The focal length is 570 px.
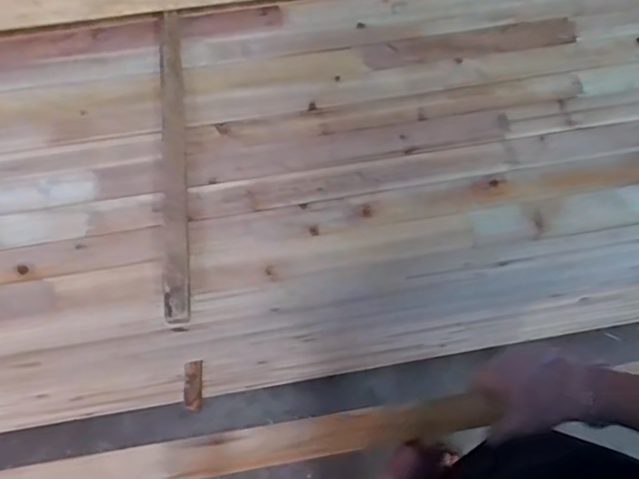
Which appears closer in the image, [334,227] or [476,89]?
[334,227]

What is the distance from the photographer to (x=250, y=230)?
0.61 metres

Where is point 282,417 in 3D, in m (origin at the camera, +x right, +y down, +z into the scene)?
(-0.085, 0.415, 1.321)

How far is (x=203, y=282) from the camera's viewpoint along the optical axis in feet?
1.93

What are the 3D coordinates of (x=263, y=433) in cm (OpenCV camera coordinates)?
(-5.7, 19.7, 57.5)

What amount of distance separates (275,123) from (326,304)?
230 mm

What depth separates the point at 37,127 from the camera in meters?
0.67

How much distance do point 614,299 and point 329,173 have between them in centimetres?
69.1

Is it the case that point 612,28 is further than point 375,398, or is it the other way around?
point 375,398

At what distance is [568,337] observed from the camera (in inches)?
51.31

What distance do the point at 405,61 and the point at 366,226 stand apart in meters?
0.23

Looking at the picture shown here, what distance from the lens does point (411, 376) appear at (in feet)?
4.19

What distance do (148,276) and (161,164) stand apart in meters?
0.13

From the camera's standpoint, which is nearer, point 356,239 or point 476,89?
point 356,239

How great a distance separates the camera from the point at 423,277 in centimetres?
67.0

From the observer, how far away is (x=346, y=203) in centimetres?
61.7

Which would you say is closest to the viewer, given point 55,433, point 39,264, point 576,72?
point 39,264

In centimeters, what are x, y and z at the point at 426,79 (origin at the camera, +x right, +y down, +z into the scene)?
(12.8, -19.2, 67.8)

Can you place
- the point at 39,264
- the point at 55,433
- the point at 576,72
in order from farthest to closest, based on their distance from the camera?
the point at 55,433 → the point at 576,72 → the point at 39,264

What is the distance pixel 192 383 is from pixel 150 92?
45.3 cm

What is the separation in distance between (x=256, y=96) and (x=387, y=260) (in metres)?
0.26

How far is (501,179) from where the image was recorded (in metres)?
0.63

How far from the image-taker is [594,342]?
4.307 feet
